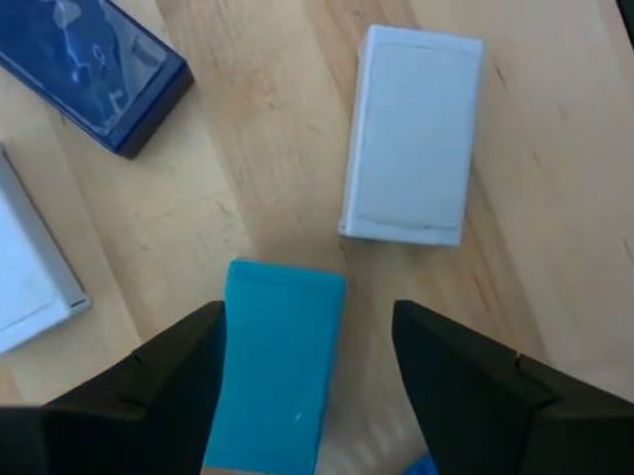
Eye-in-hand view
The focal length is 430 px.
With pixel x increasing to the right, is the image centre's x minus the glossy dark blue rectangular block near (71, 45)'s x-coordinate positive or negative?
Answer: positive
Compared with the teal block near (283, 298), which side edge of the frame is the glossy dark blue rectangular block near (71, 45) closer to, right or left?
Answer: left
